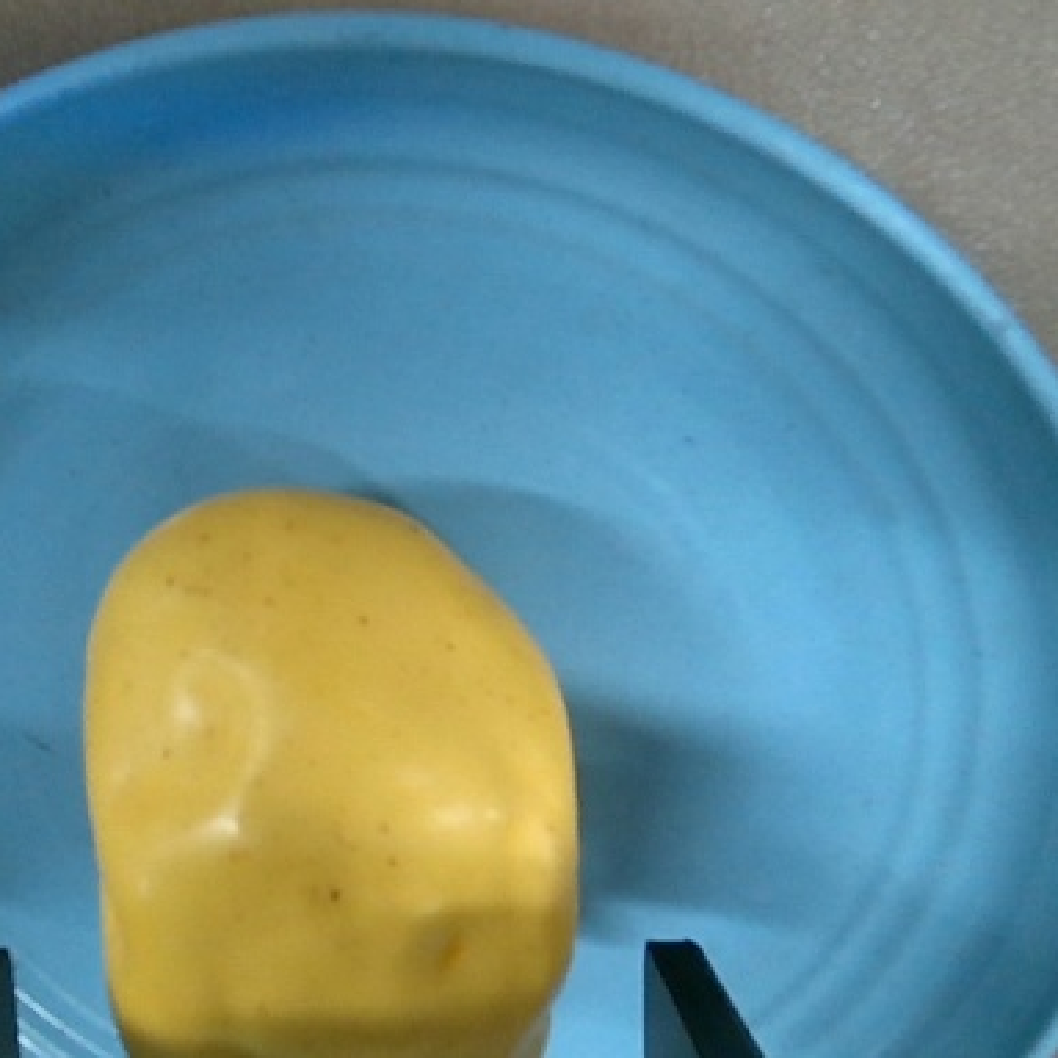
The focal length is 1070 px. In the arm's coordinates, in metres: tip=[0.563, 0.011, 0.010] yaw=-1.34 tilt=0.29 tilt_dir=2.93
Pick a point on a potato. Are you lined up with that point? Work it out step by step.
Potato: at (332, 824)
Spot straight below the gripper: (331, 967)
Offset right in the picture ≈ 0.007 m
Offset up in the picture ≈ 0.047 m
Picture right, in the arm's axes = (cos(yaw), sin(yaw)) = (cos(-1.34), sin(-1.34)) = (0.229, -0.973)
Picture up, in the arm's axes = (-sin(yaw), cos(yaw)) = (0.973, 0.229)
Move = offset right × picture right + offset up × picture up = 0.007 × (0.229, -0.973) + 0.047 × (0.973, 0.229) = (0.047, 0.004) m
Goal = tip + move = (0.563, 0.011) + (0.047, 0.004) = (0.610, 0.015) m
Distance to move = √(0.047² + 0.004²) = 0.047 m
Lined up (within 0.02 m)? 0.047 ≥ 0.02, so no
